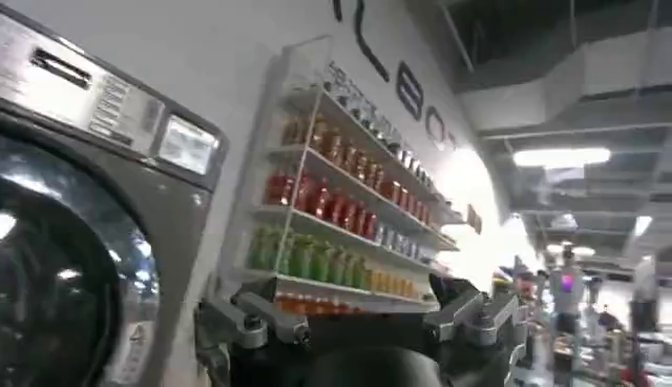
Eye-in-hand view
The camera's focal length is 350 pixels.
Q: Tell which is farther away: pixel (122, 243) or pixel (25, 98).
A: Pixel (122, 243)
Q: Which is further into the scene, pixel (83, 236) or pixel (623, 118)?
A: Pixel (623, 118)
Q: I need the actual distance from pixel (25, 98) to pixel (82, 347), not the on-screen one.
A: About 0.399 m
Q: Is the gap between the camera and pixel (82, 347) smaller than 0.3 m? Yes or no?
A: No
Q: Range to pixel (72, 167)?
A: About 0.537 m
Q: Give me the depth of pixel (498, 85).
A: About 4.223 m
